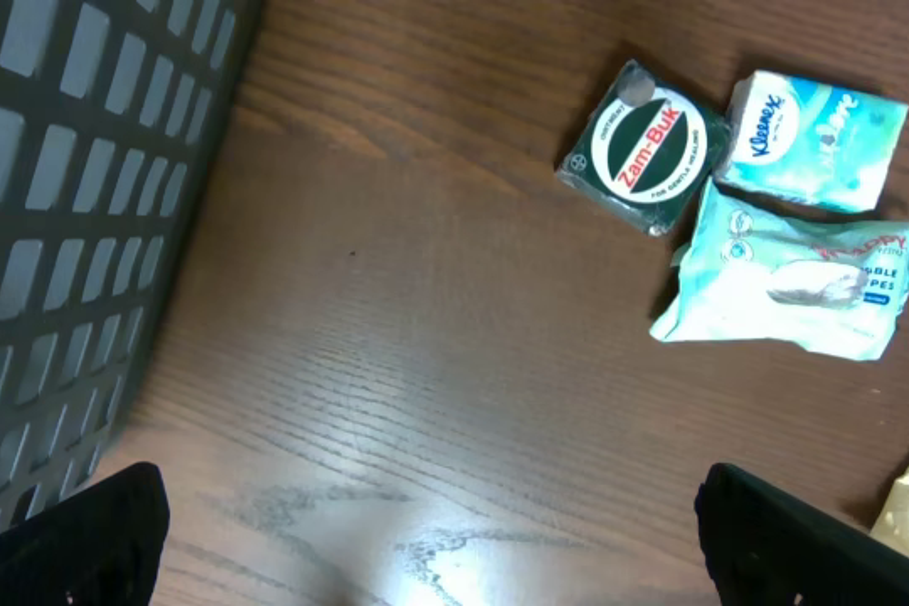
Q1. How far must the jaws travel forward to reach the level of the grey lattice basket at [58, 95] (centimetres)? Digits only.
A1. 9.4

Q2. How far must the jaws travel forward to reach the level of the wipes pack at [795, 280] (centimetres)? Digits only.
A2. 16.7

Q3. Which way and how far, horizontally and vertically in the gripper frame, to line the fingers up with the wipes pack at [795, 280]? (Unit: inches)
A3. 6.9 to the right and 1.2 down

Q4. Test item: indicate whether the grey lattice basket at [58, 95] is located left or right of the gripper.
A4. left

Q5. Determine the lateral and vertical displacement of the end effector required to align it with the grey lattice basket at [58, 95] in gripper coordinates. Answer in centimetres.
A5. 10.4 to the left and 5.8 up

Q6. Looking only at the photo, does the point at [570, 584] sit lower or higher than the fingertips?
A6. lower

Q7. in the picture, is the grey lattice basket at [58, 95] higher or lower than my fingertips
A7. higher

